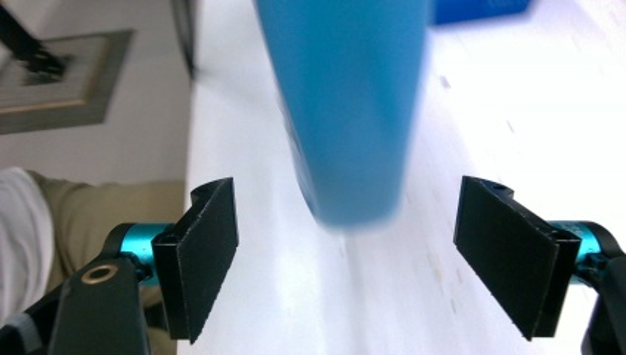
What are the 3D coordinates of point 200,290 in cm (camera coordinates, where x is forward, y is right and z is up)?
(7.8, -2.7, -2.7)

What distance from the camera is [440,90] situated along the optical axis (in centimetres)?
30.9

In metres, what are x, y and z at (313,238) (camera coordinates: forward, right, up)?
(0.241, 0.002, -0.045)

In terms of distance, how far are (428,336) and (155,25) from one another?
152.1 centimetres

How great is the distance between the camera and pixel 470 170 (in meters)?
0.261

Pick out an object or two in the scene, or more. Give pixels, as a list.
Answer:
- bottle (343, 111)

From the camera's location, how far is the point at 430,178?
0.855 feet

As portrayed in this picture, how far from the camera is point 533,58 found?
323 mm

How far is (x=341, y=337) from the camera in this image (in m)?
0.206

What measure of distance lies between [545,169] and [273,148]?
0.226 metres

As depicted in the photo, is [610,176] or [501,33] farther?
[501,33]

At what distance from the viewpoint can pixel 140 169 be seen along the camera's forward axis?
95.6cm

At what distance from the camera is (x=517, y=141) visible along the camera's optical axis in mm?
273

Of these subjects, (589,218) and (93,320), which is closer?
(93,320)

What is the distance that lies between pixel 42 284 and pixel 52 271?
18 mm

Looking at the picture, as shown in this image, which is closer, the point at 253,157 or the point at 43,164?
the point at 253,157

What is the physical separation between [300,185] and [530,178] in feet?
0.606

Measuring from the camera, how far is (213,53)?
14.32 inches
